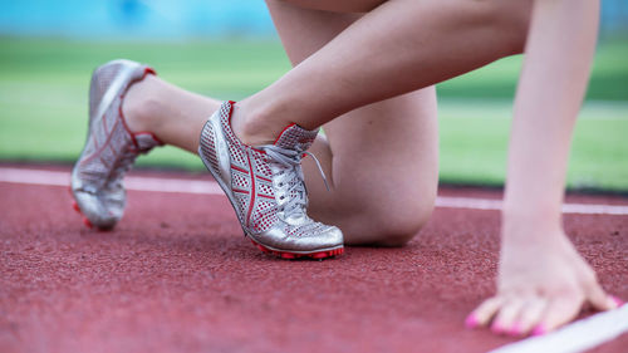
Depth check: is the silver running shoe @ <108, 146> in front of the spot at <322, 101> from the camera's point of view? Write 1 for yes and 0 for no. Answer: 0
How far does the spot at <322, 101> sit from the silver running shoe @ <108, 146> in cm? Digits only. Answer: 37
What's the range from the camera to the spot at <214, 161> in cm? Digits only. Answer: 137
